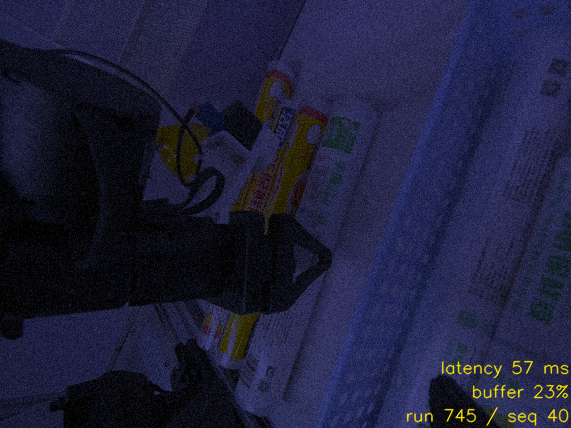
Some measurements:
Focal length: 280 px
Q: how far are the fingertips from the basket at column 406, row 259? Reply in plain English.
That's about 118 millimetres.

